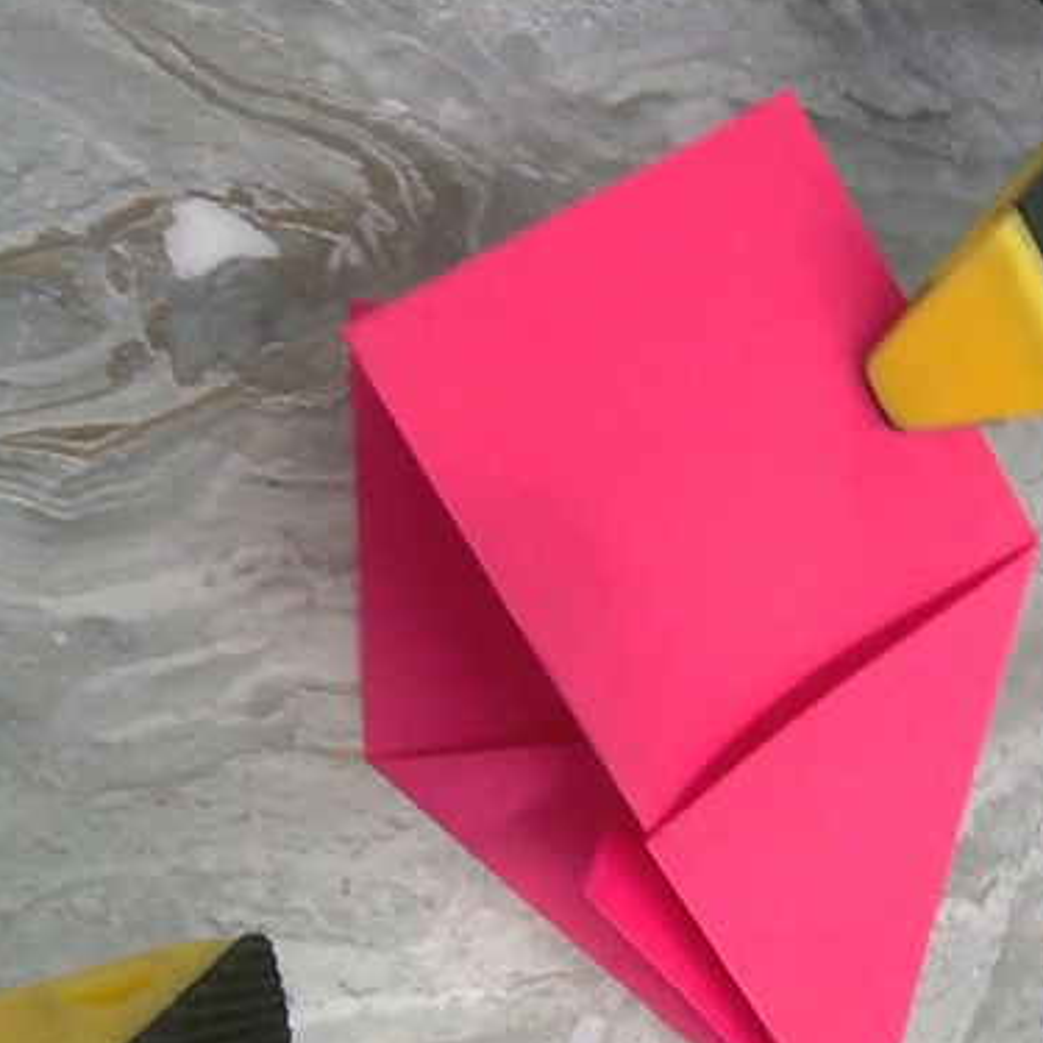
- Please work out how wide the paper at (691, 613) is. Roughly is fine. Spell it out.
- One hundred twenty-six millimetres
